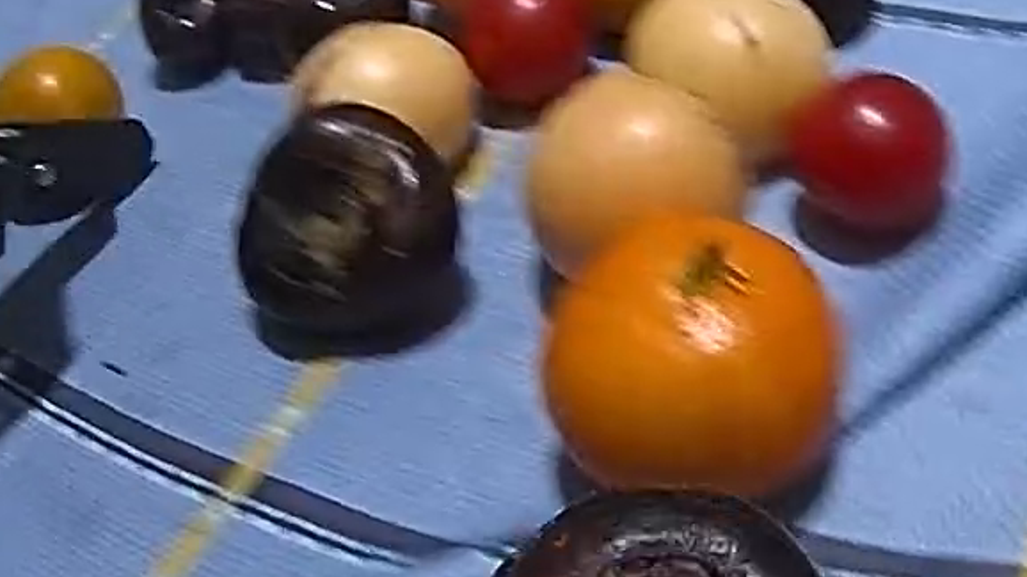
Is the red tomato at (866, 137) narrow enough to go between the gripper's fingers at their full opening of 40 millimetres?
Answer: Yes
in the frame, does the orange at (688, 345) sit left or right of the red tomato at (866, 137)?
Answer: Left
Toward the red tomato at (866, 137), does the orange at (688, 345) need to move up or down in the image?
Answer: Up
